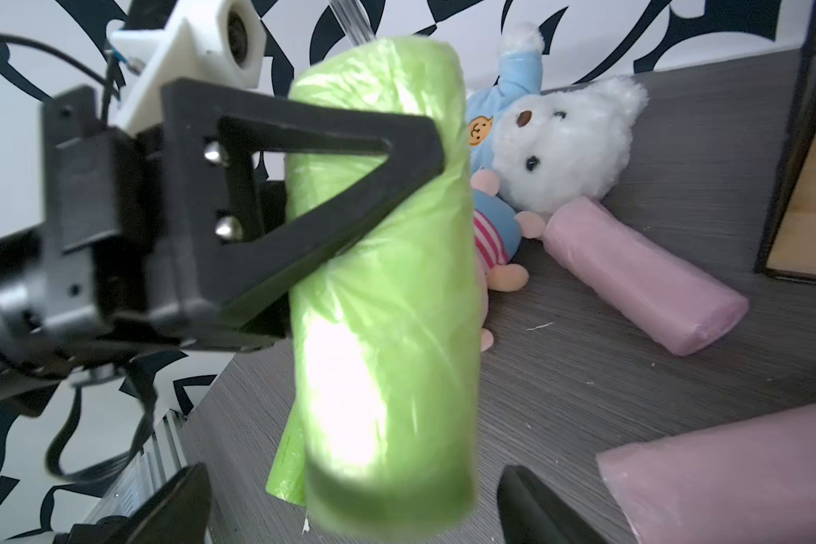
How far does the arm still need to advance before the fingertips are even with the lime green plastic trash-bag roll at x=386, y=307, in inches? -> 1.0 inches.
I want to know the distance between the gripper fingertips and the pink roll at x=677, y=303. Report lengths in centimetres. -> Around 25.4 centimetres to the pink roll at x=677, y=303.
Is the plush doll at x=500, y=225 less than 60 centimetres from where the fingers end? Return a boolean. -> True
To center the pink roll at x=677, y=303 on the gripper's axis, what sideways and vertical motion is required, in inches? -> It's 8.3 inches to the right and 1.0 inches down.
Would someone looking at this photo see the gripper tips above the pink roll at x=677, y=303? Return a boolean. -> False.
